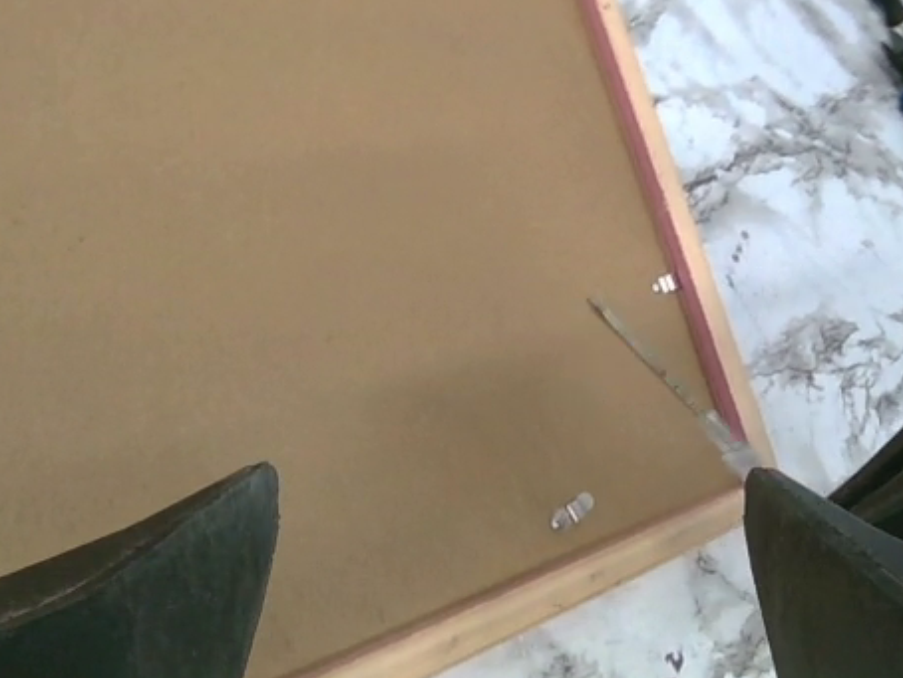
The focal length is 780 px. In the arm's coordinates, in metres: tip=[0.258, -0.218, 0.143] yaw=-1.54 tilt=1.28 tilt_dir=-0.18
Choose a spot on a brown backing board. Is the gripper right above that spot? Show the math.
Brown backing board: pixel (271, 183)
Spot straight below the gripper: (307, 556)
Offset right in the picture ≈ -0.027 m
Offset up in the picture ≈ 0.123 m
Picture right, in the arm's axes = (cos(yaw), sin(yaw)) = (cos(-1.54), sin(-1.54)) = (0.031, -1.000)
Picture up, in the arm's axes = (-sin(yaw), cos(yaw)) = (1.000, 0.031)
Move = offset right × picture right + offset up × picture up = -0.027 × (0.031, -1.000) + 0.123 × (1.000, 0.031) = (0.122, 0.031) m
New position = tip + move = (0.258, -0.218) + (0.122, 0.031) = (0.380, -0.187) m
Distance to move = √(0.122² + 0.031²) = 0.126 m
Lined up (within 0.02 m)? 0.126 ≥ 0.02, so no
